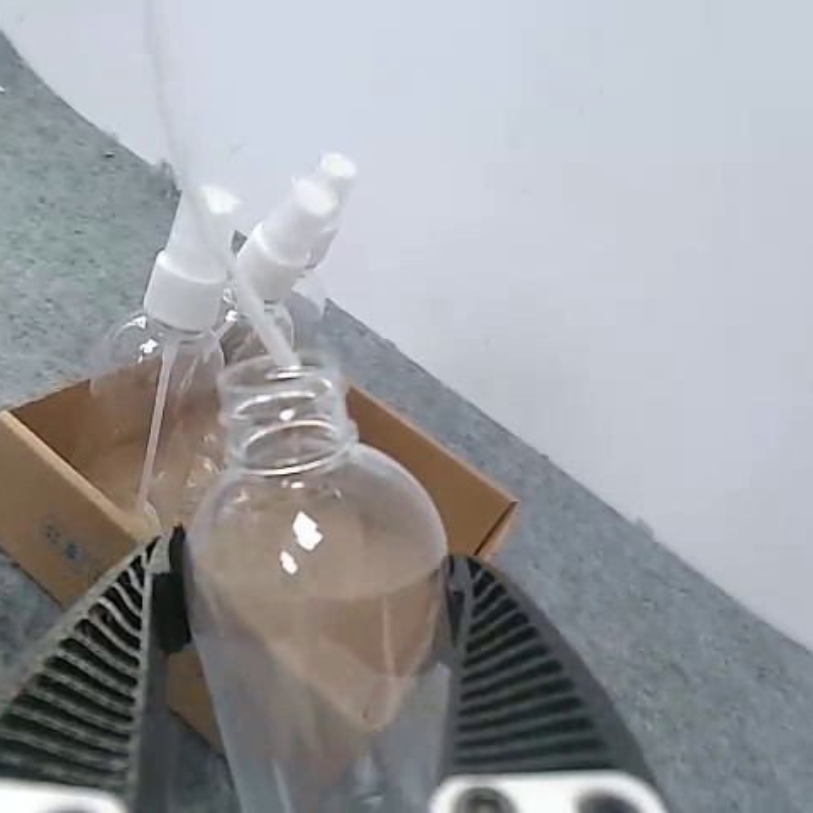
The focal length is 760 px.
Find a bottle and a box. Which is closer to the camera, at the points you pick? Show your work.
Bottle: at (315, 541), depth ≈ 11.4 cm
Box: at (41, 512), depth ≈ 25.2 cm
Depths: 11.4 < 25.2
Closer: bottle
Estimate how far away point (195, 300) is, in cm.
23.6
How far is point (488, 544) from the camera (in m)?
0.326
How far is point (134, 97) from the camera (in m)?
0.581
